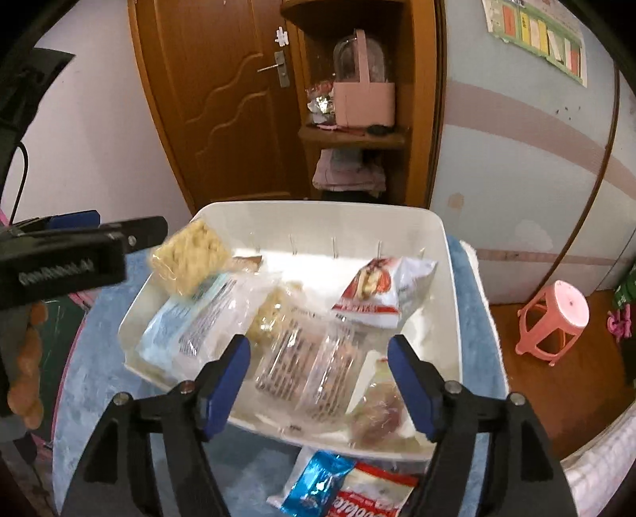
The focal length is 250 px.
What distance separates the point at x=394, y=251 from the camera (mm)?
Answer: 300 millimetres
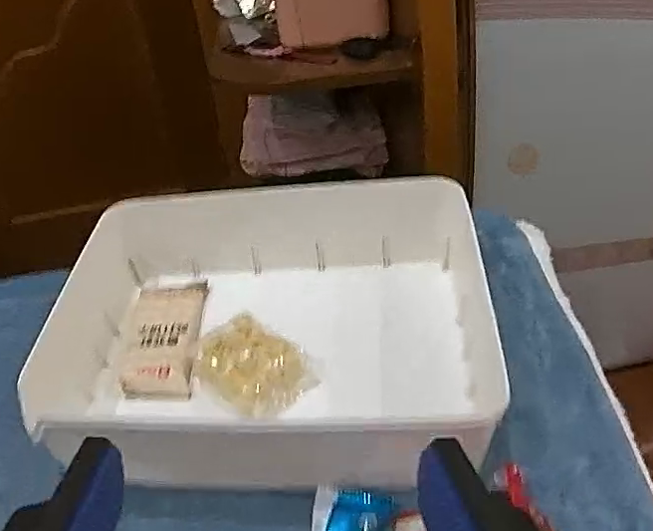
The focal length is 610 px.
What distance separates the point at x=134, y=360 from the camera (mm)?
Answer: 472 millimetres
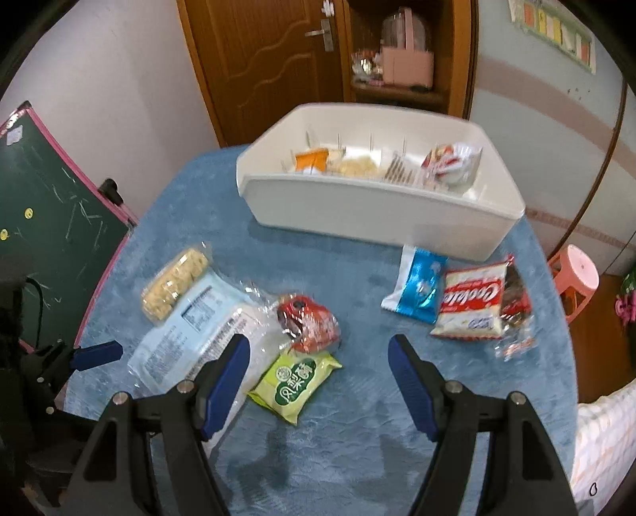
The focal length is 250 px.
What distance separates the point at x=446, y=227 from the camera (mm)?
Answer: 205 millimetres
